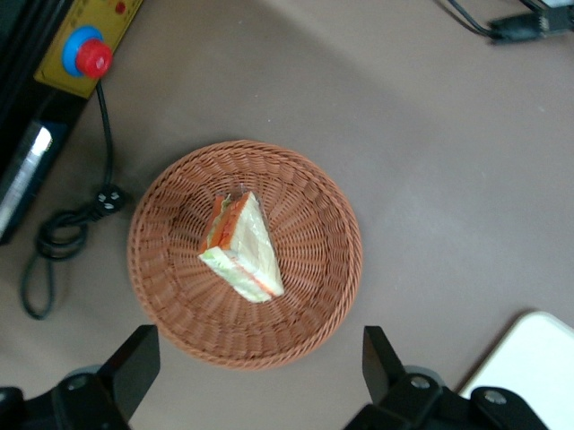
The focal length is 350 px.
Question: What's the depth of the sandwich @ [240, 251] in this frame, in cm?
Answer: 36.2

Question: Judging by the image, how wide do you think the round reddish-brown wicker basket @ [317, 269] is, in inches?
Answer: 11.4

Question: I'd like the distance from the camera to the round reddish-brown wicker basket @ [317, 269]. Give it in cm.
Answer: 47.8

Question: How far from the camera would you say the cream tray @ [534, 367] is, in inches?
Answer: 20.1

